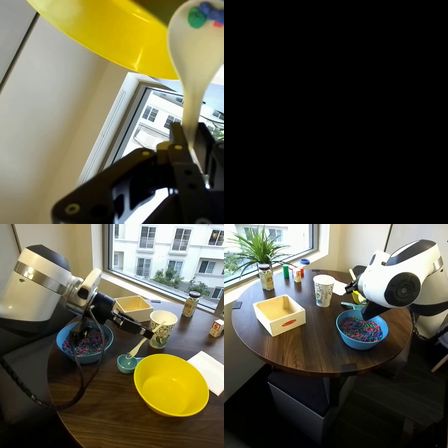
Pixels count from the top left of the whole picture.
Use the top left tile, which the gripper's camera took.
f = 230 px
1. What's the distance from my viewpoint to the pale spoon at (197, 62)?
13.0 centimetres
2. Is the spot at (31, 197) less than 300 centimetres away from where the picture was taken? (yes/no)
Yes
3. Who is nearer to the camera, the spot at (191, 89) or the spot at (8, 76)?
The spot at (191, 89)
4. what is distance of the spot at (126, 197) to the camera
10.2 centimetres
